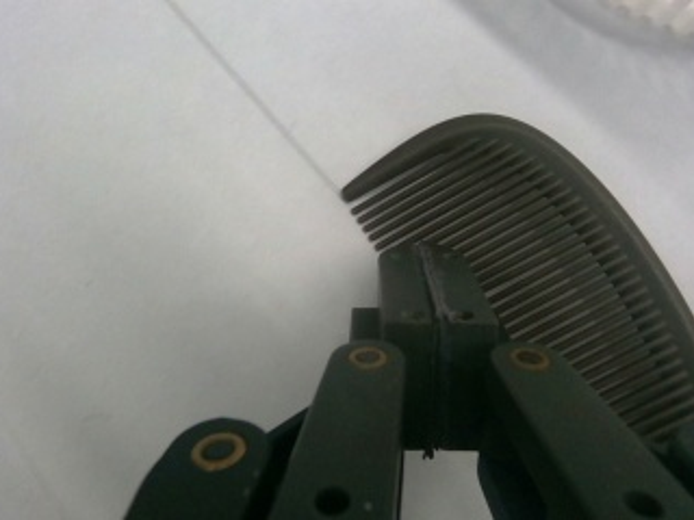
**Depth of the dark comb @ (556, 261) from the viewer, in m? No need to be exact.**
About 0.09 meters from the camera.

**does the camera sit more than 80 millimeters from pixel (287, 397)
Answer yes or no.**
yes

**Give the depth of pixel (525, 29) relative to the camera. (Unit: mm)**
About 127 millimeters.

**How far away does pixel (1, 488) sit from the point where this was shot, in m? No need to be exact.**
0.11 meters.

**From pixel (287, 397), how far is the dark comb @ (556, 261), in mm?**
roughly 66 millimeters

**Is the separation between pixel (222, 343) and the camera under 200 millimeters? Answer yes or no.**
yes

